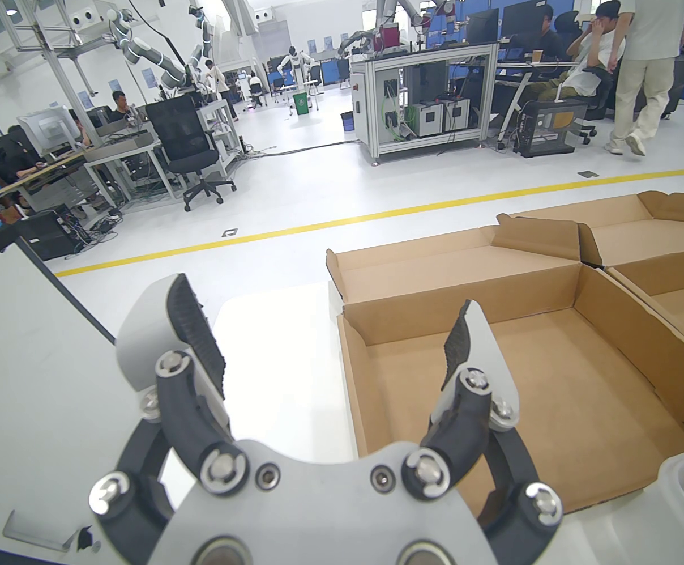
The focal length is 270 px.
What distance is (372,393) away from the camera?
0.936 feet

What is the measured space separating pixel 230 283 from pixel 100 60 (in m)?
4.81

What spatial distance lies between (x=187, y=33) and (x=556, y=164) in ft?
16.15

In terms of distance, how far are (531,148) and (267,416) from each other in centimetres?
334.7

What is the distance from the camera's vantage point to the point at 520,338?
1.132ft

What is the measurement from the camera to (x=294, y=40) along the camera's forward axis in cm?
511.0

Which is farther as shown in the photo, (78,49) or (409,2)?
(78,49)

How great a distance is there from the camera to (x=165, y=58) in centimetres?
248.0

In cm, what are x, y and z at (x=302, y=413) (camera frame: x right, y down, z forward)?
(-4.7, 15.8, 31.7)

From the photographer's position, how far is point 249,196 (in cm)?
278.8

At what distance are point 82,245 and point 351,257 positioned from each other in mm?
3423

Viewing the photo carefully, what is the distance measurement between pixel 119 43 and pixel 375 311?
4005 millimetres

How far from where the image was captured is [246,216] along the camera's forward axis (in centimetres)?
244.9

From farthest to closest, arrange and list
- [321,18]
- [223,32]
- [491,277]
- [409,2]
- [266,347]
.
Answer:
[321,18] → [223,32] → [409,2] → [266,347] → [491,277]

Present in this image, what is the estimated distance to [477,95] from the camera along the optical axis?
2854 mm

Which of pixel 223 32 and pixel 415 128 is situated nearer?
pixel 415 128

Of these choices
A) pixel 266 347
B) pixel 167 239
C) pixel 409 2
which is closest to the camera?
pixel 266 347

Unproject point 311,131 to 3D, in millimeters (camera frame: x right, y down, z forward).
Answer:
(-483, -2412, 4313)

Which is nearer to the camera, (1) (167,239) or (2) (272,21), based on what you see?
(1) (167,239)

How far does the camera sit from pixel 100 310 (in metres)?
1.70

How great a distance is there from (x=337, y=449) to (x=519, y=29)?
3.55 metres

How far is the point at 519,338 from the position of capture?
0.34m

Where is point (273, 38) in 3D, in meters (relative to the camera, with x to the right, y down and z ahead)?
(-1.373, -4.910, 5.227)
